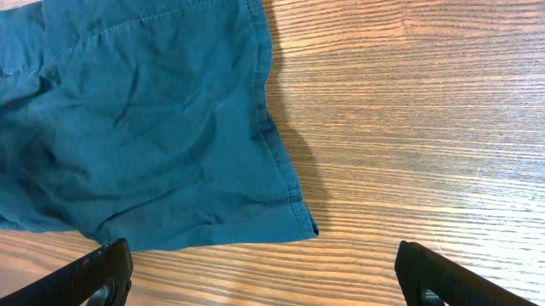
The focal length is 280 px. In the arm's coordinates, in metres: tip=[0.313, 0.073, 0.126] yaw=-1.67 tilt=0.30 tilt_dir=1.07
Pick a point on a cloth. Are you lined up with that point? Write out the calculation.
Cloth: at (145, 160)
Spot straight below the gripper: (318, 145)
Offset right in the picture ~ -0.167 m
Offset up in the picture ~ -0.030 m
Picture right, in the arm's axes = (cos(yaw), sin(yaw)) = (cos(-1.67), sin(-1.67)) = (-0.099, -0.995)
Picture up, in the arm's axes = (-sin(yaw), cos(yaw)) = (0.995, -0.099)
Move = offset right * picture right + offset up * picture up = -0.167 * (-0.099, -0.995) + (-0.030) * (0.995, -0.099) = (-0.013, 0.169) m
Target = tip + move = (0.313, 0.073) + (-0.013, 0.169) = (0.300, 0.242) m
Length of the move = sqrt((-0.013)**2 + 0.169**2) = 0.169 m
Lined up (within 0.02 m)? 0.169 >= 0.02, so no
